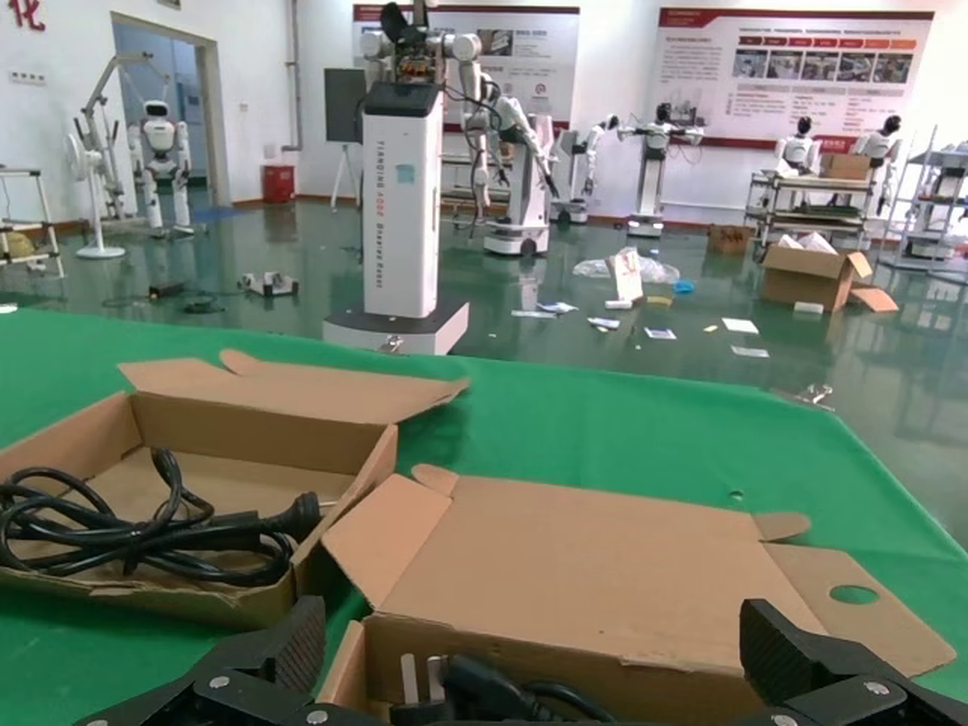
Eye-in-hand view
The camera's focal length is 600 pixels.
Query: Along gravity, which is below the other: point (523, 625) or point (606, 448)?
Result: Point (606, 448) is lower.
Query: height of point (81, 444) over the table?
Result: It's 3.1 centimetres up.
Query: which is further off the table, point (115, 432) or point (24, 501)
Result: It's point (24, 501).
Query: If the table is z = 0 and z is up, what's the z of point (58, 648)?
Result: Its height is 0.0 centimetres.
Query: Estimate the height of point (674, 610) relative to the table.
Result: It's 3.4 centimetres up.
